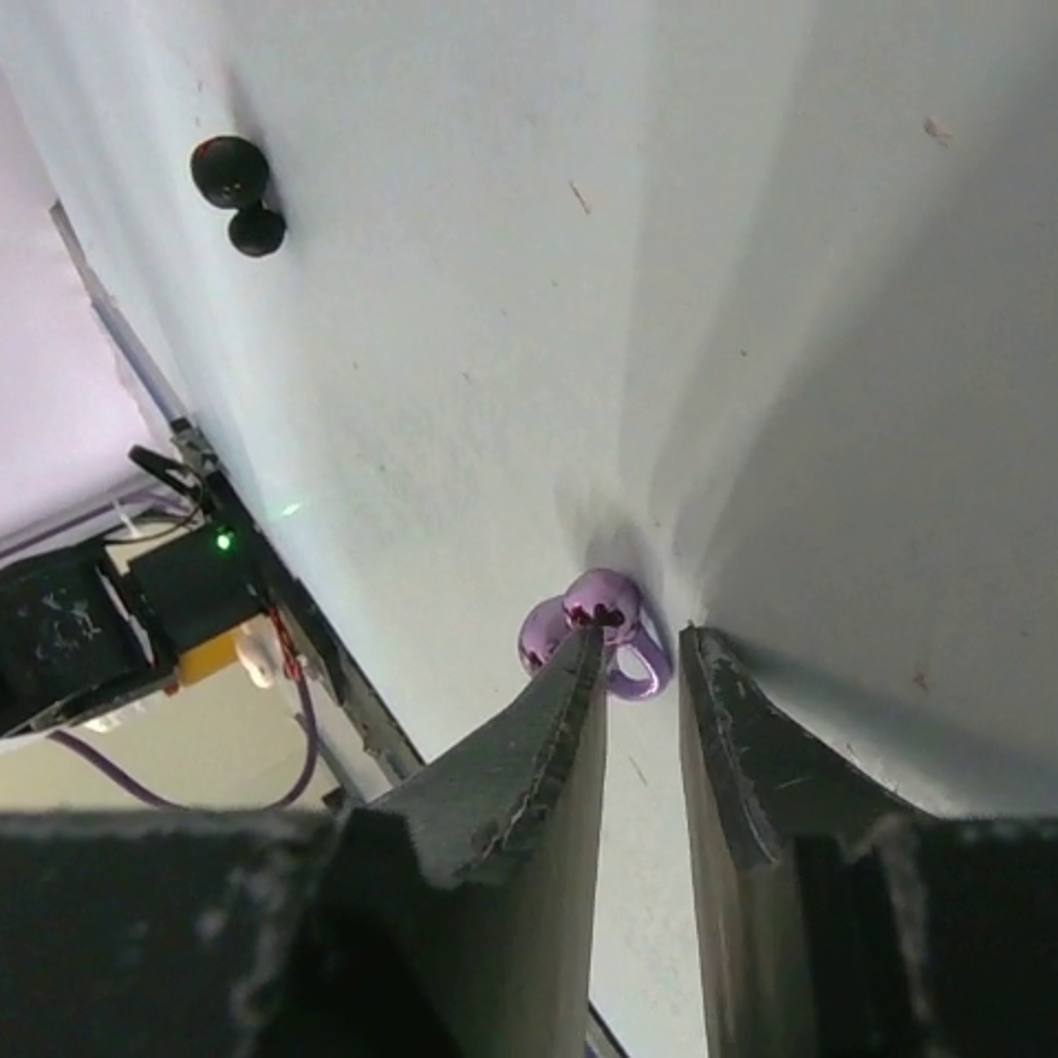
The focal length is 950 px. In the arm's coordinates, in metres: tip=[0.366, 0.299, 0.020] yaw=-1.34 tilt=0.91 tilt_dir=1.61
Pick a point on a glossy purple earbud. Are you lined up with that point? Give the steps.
Glossy purple earbud: at (602, 594)
Going straight down, the gripper lands at: (679, 620)
Offset right in the image: about -0.012 m
Offset up in the image: about 0.001 m
Image right, in the arm's axes = (cos(yaw), sin(yaw)) = (cos(-1.34), sin(-1.34)) = (0.229, -0.973)
Image up, in the arm's axes = (-sin(yaw), cos(yaw)) = (0.973, 0.229)
Move = offset right * image right + offset up * image up = -0.012 * (0.229, -0.973) + 0.001 * (0.973, 0.229) = (-0.002, 0.012) m
Target = tip + move = (0.366, 0.299) + (-0.002, 0.012) = (0.364, 0.311) m
Length of the move = sqrt((-0.002)^2 + 0.012^2) = 0.012 m
Lined up (within 0.02 m)? 0.012 < 0.02, so yes
